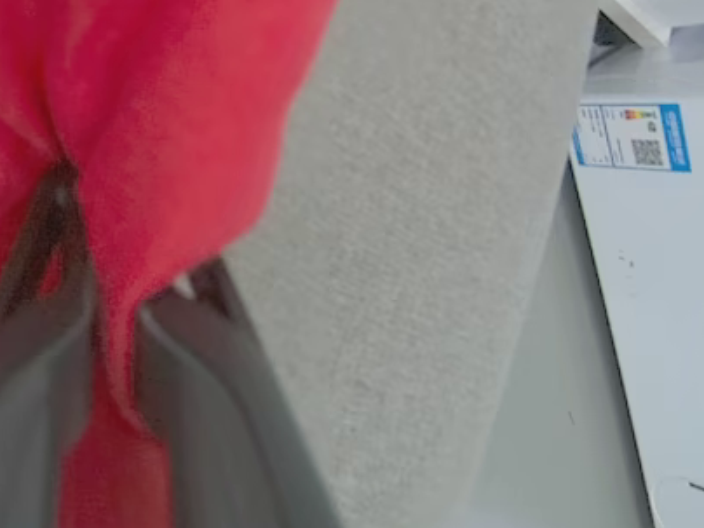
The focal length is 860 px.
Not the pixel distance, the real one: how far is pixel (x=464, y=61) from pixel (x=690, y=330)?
The distance separating pixel (x=464, y=61) and pixel (x=690, y=330) is roughly 66.0 cm.

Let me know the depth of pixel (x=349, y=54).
The camera is separated from pixel (x=349, y=54) by 25.0 cm.

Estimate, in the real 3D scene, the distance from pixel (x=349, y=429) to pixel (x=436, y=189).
Going straight from pixel (x=349, y=429) to pixel (x=436, y=189) covers 8.0 cm.

